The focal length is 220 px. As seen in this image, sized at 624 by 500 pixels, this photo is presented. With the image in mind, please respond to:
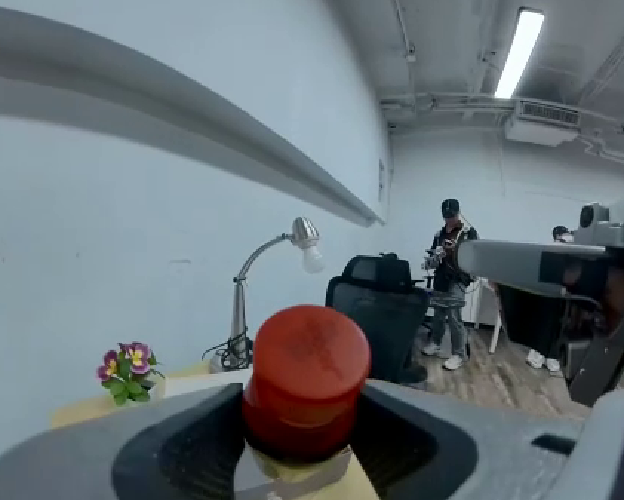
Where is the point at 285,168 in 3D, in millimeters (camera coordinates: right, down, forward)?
(-142, -454, 1209)

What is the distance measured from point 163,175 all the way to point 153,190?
6.1cm

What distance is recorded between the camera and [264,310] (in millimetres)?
1125

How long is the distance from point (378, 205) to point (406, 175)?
119.8 cm

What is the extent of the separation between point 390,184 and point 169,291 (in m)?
3.81

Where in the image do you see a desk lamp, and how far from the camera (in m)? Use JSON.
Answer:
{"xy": [297, 241], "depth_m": 0.501}

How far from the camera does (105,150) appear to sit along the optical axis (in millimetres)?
435

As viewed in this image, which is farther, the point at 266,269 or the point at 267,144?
the point at 266,269

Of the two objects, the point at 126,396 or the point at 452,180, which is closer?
the point at 126,396

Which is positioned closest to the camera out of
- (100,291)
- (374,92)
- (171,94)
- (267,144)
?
(100,291)

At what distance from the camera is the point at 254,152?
97.4cm

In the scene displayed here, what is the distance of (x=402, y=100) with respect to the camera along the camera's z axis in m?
2.79

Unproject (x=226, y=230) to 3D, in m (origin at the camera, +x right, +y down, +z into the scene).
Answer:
(-0.344, -0.082, 0.862)

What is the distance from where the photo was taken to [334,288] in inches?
49.51

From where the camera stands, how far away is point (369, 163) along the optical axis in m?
2.38

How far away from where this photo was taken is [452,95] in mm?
2481

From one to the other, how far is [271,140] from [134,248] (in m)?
0.68

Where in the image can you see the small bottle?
(306,364)

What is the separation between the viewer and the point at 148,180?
560 millimetres
